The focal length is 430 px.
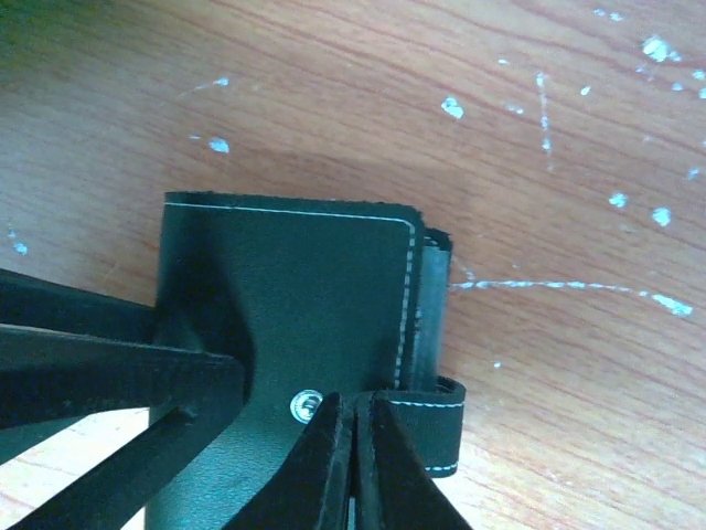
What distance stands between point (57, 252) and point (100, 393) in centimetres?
8.2

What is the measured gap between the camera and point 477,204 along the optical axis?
12.1cm

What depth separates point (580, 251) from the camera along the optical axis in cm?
12.0

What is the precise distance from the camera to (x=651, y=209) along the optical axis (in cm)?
11.7

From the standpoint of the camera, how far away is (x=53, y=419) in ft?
0.221

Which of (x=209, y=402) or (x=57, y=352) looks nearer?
(x=57, y=352)

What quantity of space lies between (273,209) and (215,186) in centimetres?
3.0

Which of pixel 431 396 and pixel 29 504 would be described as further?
pixel 29 504

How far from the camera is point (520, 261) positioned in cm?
12.1

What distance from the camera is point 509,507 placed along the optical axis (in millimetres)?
127

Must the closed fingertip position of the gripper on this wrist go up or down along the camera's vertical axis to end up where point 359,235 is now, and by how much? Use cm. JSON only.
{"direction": "up", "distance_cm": 3.9}

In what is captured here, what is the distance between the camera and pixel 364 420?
0.247ft

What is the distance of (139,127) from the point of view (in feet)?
0.423

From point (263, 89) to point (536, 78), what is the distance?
7.7 cm

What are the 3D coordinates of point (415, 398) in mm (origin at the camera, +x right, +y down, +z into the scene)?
(15, 33, 104)

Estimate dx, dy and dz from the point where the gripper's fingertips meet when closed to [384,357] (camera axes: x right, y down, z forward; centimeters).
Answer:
(0.6, -0.9, 1.3)

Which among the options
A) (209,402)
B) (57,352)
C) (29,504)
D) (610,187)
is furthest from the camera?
(29,504)

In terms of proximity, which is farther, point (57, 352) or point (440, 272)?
point (440, 272)

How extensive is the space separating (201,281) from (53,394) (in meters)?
0.050

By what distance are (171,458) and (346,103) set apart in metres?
0.100

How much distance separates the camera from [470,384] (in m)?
0.125

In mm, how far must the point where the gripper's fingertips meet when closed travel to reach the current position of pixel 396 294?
29

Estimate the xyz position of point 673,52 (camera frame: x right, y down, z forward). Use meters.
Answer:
(0.085, -0.056, 0.114)

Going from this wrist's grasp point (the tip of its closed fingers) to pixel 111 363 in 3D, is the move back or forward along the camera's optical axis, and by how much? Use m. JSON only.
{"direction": "back", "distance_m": 0.020}

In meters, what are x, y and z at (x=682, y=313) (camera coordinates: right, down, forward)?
(0.091, 0.014, 0.118)

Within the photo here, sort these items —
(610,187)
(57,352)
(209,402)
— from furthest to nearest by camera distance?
(610,187), (209,402), (57,352)

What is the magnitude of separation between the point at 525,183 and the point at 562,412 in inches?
2.61
